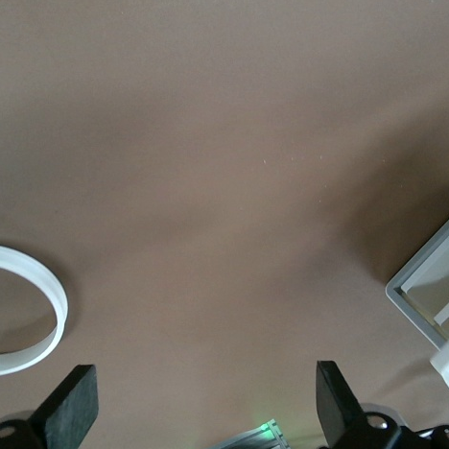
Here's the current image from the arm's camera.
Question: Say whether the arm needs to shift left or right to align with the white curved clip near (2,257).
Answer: It's left for the white curved clip near (2,257).

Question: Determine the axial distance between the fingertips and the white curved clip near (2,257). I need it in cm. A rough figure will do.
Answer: Around 21cm to go.

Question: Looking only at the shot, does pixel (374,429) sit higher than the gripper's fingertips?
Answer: No.

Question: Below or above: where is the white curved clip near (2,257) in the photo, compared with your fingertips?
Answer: In the photo, the white curved clip near (2,257) is above the fingertips.

